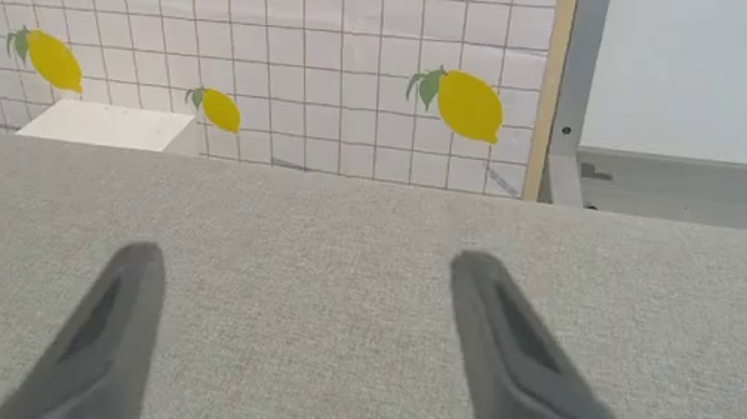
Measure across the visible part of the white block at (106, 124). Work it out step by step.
Real size ≈ 23.5 cm
Opposite edges: (39, 116), (201, 137)
Size in the image = √((201 - 39)² + (137 - 116)²) = 163 px
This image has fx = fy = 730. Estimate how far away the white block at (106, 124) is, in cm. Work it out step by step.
Distance from the camera = focal length · real size / size in the image = 730 · 23.5 / 163 = 105.2 cm
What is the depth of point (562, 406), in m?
0.078
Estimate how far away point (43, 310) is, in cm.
33.4
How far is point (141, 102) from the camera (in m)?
1.066
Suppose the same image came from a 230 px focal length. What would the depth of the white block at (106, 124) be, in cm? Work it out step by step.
Distance from the camera = focal length · real size / size in the image = 230 · 23.5 / 163 = 33.2 cm
